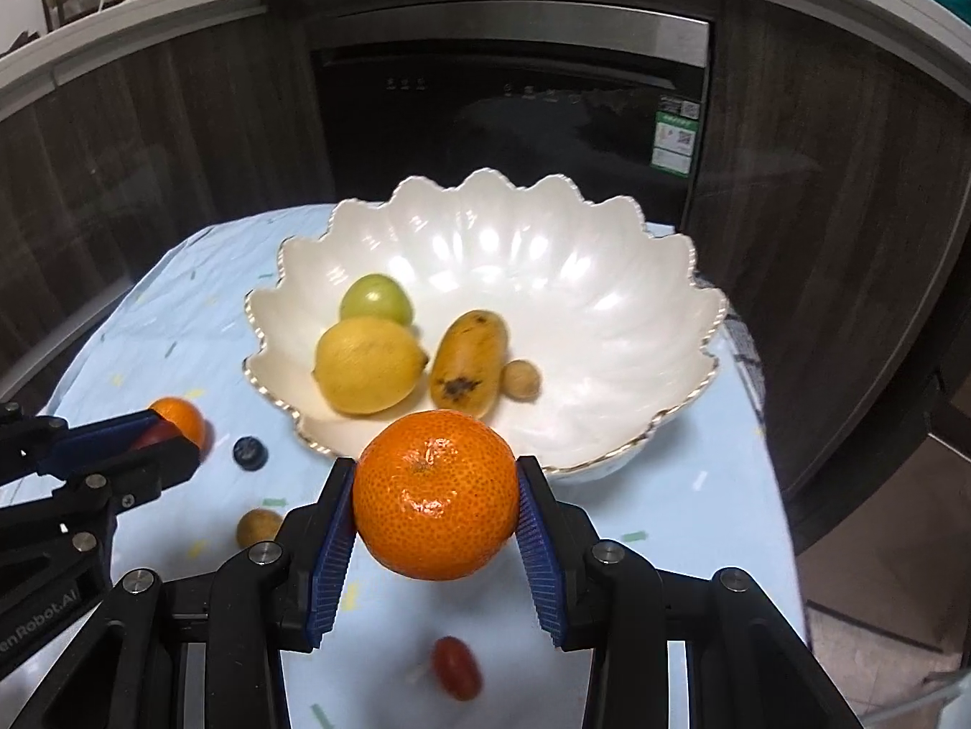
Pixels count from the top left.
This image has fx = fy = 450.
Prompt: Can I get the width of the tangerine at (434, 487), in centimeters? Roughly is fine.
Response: Approximately 4 centimeters.

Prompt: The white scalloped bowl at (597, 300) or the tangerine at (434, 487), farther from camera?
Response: The white scalloped bowl.

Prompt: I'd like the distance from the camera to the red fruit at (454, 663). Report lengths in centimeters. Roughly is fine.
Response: Approximately 15 centimeters.

